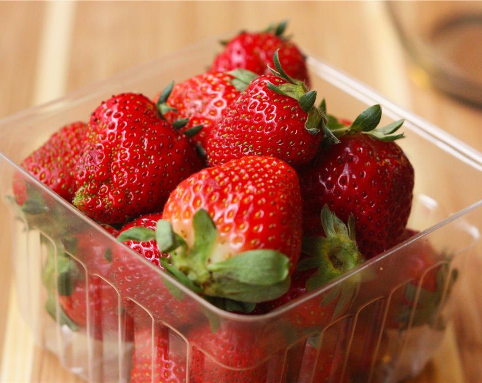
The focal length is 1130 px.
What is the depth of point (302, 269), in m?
0.304
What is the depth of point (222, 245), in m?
0.279
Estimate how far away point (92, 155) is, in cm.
32.1
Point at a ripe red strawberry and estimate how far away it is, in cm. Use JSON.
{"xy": [362, 183], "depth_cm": 31.6}
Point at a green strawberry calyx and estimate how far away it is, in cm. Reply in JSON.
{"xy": [218, 274], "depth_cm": 27.7}
